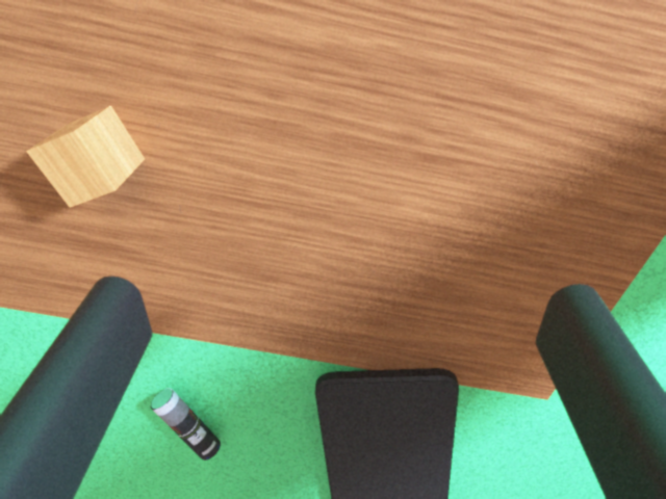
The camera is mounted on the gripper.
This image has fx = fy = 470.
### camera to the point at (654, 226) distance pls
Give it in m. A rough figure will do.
Somewhere near 0.20 m.

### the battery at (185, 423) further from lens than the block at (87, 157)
yes

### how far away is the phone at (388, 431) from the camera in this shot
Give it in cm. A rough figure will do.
The camera is 27 cm from the phone at (388, 431).

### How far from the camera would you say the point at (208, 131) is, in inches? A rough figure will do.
Estimated at 7 in.

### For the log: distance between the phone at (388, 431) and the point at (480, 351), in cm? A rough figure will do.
Close to 7 cm.

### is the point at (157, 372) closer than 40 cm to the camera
yes

